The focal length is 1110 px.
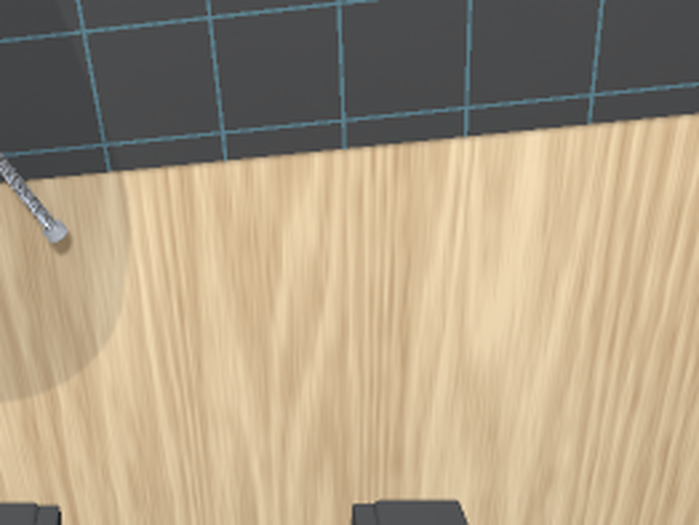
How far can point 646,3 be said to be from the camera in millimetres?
218

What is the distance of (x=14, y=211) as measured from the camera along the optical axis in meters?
0.23

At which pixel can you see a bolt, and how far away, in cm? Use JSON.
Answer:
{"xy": [28, 198], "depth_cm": 22.1}

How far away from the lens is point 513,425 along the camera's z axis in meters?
0.27

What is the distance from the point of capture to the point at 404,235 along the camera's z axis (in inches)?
9.48

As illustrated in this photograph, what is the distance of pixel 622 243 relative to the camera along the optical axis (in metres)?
0.25

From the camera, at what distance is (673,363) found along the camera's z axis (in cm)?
26.8

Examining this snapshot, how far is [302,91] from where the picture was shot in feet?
0.72
